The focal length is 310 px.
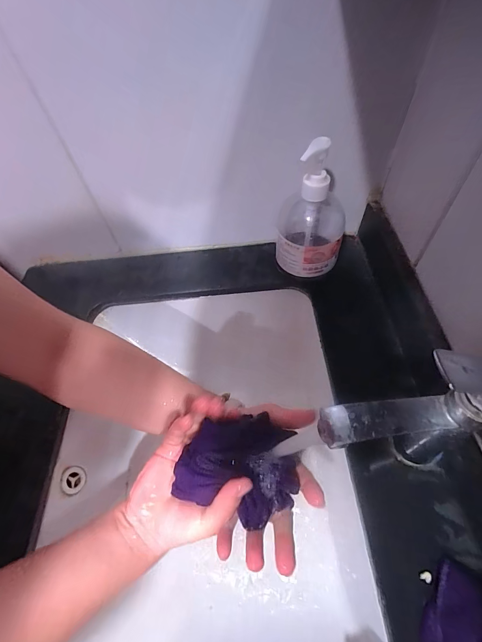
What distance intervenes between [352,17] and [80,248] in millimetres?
409

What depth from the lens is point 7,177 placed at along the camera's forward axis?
377 mm

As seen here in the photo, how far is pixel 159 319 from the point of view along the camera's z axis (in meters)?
0.471

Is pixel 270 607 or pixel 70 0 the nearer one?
pixel 70 0

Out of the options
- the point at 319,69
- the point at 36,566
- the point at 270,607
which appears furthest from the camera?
the point at 270,607

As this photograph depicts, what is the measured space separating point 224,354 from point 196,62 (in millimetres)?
361

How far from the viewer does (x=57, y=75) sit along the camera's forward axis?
314 millimetres

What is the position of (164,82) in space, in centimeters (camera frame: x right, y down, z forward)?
(-6.7, -21.0, 27.3)

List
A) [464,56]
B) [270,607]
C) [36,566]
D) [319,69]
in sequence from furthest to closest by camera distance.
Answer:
[270,607] → [464,56] → [36,566] → [319,69]

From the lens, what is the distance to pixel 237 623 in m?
0.339

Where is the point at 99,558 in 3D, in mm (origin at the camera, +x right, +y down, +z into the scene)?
(-111, 186, 244)

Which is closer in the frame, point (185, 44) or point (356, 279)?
point (185, 44)

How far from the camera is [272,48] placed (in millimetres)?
187

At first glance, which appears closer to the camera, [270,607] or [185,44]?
[185,44]

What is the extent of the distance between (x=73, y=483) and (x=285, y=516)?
0.242 meters

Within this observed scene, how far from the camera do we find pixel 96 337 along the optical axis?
1.057ft

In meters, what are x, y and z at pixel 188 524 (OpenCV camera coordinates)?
(-0.042, 0.165, 0.251)

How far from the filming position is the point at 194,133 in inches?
13.18

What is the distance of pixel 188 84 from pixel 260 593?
0.527 m

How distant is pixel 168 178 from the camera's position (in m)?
0.414

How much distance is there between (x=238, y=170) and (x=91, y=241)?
0.785 feet

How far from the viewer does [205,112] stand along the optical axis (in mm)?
298

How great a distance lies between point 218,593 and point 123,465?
0.182 metres
